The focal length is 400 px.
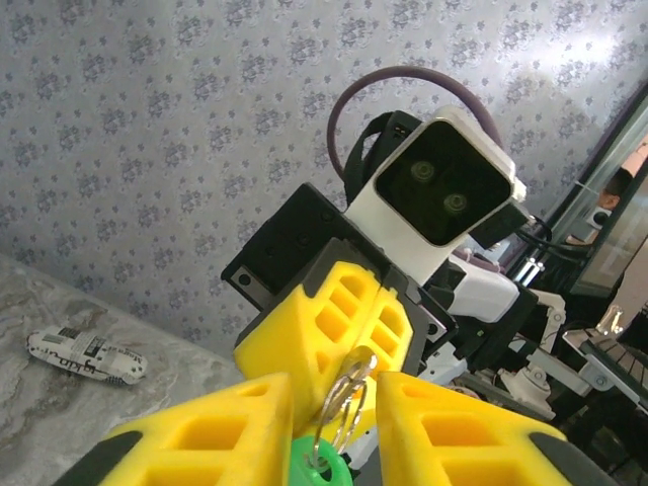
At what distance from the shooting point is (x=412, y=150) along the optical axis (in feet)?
0.504

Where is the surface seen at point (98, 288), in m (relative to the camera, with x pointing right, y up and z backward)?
(-0.457, -0.088, -0.782)

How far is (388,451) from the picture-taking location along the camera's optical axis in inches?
3.19

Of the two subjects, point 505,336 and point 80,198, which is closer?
point 505,336

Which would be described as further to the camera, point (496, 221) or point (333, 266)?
point (496, 221)

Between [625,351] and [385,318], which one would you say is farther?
[625,351]

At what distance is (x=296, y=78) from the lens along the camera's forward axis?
66.4 centimetres

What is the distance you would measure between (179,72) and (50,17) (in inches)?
8.40

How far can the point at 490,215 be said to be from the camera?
0.511 ft

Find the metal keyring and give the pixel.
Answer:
[333, 393]

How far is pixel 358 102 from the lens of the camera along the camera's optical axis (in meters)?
0.677

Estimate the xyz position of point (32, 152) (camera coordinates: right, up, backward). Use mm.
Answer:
(-526, 162, -698)

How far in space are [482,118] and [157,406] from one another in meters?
0.589

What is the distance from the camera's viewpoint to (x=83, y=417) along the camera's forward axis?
513 millimetres

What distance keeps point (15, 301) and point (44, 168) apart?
244 millimetres

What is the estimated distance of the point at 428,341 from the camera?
0.193 metres

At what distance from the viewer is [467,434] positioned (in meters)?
0.072

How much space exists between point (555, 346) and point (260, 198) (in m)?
0.617
